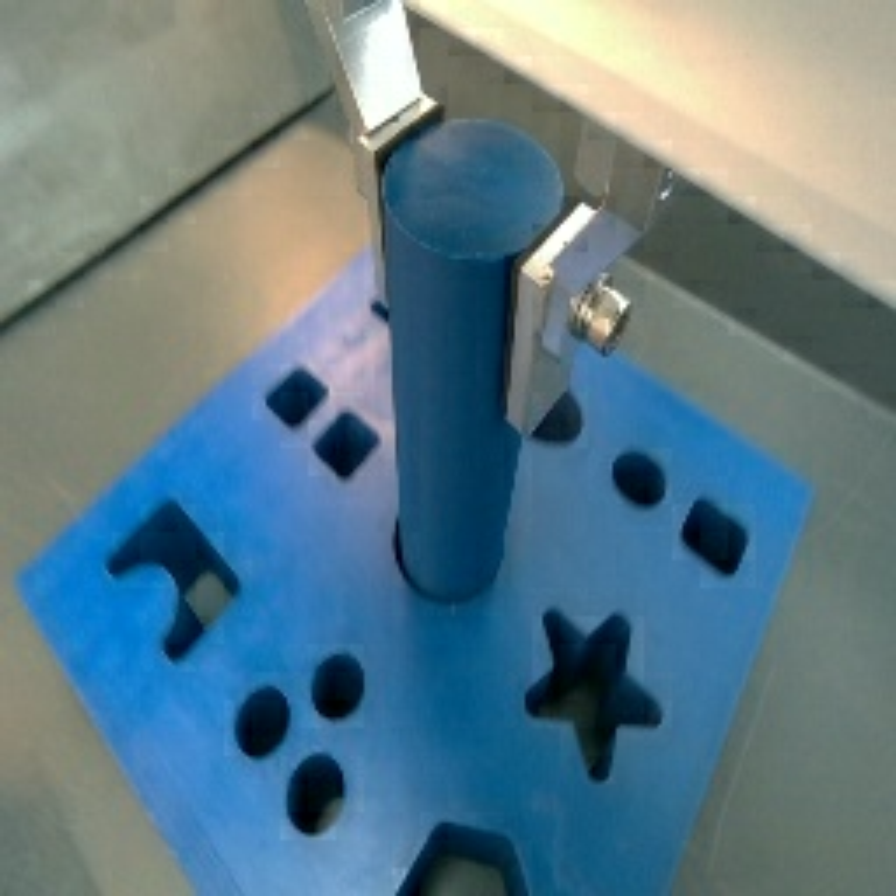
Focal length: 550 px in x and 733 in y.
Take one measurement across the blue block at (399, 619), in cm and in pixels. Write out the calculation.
True span ≈ 24.2 cm
Edges: (100, 502), (719, 745)
Span in pixels = √((719 - 100)² + (745 - 502)²) = 665 px
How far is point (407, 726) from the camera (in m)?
0.182
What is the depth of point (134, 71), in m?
0.369
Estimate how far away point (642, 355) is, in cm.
32.7
